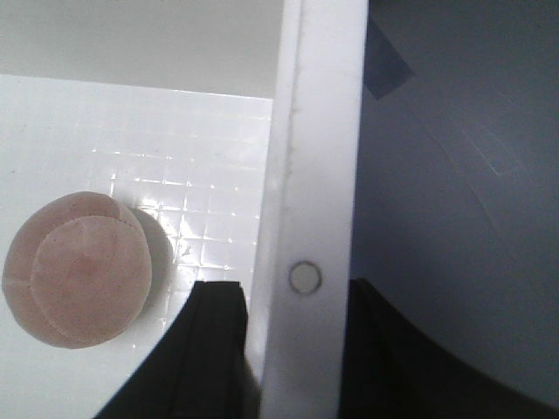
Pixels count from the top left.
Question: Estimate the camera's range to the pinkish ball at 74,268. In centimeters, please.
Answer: 27.9

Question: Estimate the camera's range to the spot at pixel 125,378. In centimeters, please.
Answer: 28.7

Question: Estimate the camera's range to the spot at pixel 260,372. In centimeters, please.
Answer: 7.8

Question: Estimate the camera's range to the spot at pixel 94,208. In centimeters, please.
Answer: 28.8

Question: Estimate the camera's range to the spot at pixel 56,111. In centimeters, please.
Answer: 33.0

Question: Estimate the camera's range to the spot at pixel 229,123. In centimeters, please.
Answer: 31.7

